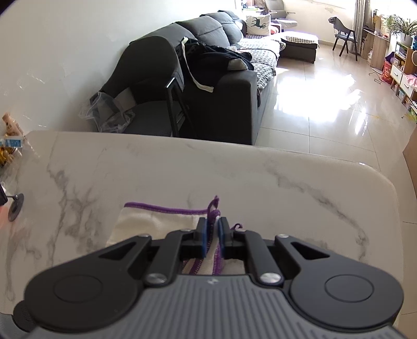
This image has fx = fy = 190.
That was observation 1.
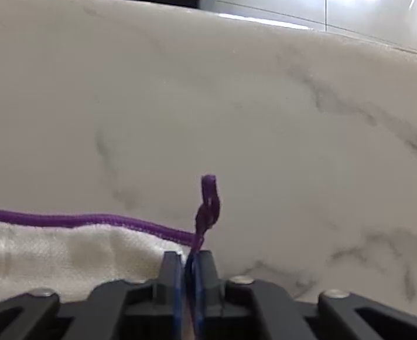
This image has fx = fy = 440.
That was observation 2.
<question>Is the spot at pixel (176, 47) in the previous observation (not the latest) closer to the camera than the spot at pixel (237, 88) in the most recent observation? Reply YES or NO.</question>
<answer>NO</answer>
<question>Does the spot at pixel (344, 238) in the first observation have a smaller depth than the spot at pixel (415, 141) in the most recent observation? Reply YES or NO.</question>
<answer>YES</answer>
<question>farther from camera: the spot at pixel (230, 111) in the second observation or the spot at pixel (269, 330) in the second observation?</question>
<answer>the spot at pixel (230, 111) in the second observation</answer>
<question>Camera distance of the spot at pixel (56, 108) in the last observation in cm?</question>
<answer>about 22 centimetres</answer>
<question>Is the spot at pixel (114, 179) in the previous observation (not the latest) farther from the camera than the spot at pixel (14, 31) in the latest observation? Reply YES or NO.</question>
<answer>YES</answer>
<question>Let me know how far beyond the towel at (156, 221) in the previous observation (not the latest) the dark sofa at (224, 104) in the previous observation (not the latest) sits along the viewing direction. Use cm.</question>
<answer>about 79 centimetres</answer>
